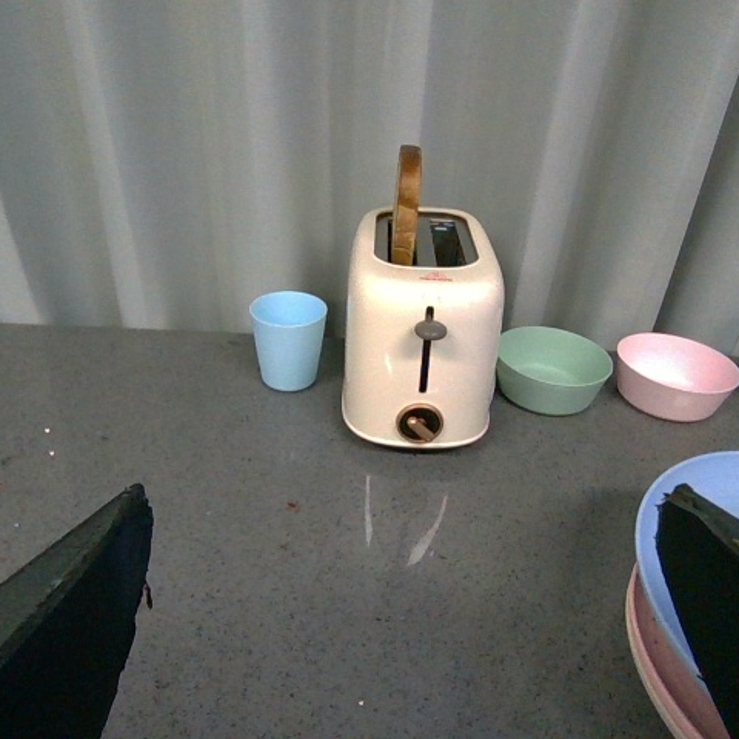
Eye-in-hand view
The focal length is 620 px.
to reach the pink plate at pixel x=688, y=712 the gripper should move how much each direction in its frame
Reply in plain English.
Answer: 15.7 cm to the right, 21.8 cm down and 9.7 cm forward in the hand's frame.
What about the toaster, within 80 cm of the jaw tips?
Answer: yes
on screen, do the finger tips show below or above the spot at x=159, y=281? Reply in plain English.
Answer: The finger tips appear below the spot at x=159, y=281 in the photo.
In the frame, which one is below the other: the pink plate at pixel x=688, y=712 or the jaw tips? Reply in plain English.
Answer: The pink plate at pixel x=688, y=712 appears below the jaw tips in the frame.
